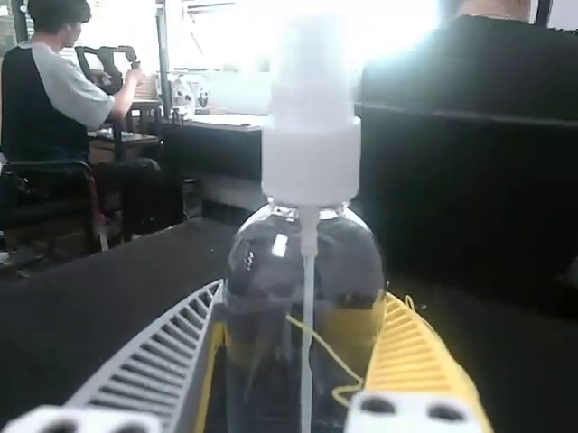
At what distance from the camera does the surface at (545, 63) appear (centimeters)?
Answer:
Roughly 58.4 cm.
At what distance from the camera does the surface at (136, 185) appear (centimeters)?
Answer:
Roughly 193.2 cm.
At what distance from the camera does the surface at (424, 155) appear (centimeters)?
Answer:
Roughly 54.8 cm.
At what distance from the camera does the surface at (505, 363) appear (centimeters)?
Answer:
Roughly 31.5 cm.
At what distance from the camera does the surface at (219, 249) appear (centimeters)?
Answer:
Roughly 49.0 cm.
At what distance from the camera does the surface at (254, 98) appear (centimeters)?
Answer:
Roughly 251.1 cm.
